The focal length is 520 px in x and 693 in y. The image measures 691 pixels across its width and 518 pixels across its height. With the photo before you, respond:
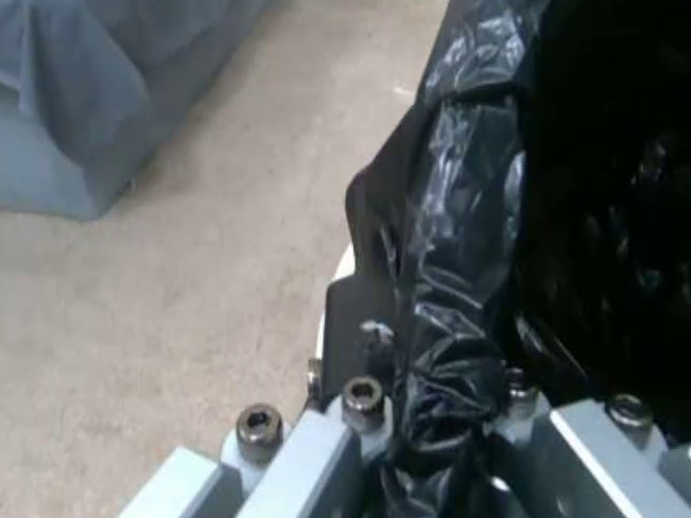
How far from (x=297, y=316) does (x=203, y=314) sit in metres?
0.12

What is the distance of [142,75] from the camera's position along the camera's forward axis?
800mm

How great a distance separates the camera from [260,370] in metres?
0.59

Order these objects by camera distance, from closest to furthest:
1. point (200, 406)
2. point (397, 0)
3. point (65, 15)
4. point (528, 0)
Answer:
point (528, 0) < point (200, 406) < point (65, 15) < point (397, 0)

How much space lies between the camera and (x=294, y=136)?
89.9 cm

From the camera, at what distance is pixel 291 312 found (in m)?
0.64

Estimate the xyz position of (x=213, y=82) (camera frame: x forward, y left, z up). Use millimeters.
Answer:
(1059, 267, 269)

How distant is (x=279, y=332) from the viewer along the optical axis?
624 millimetres

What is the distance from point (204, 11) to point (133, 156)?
0.24 metres

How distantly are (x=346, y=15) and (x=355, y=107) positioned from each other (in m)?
0.34

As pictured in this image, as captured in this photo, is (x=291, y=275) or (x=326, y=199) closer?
(x=291, y=275)

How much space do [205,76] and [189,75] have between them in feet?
0.21

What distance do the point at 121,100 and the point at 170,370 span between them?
30.0cm

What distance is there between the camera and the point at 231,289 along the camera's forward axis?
0.68 meters

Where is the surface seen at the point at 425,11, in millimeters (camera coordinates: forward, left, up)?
(1172, -179, 416)

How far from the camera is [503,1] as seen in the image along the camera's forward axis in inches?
4.43

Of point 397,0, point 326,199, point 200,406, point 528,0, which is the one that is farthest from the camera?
point 397,0

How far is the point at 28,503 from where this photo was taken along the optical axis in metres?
0.51

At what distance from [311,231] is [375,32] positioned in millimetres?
526

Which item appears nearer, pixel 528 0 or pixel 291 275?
pixel 528 0

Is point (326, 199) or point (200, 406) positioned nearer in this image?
point (200, 406)

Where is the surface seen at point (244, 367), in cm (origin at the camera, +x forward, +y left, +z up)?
(59.6, 11.4, -9.3)

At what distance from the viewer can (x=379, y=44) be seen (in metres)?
1.08
